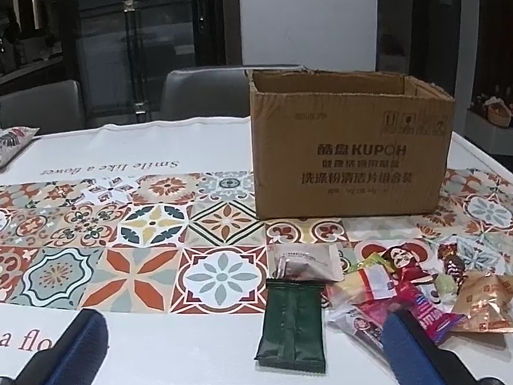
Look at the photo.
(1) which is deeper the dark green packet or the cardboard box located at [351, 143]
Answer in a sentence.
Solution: I think the cardboard box.
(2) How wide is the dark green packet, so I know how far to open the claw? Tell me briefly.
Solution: About 4.7 centimetres, judging by the image.
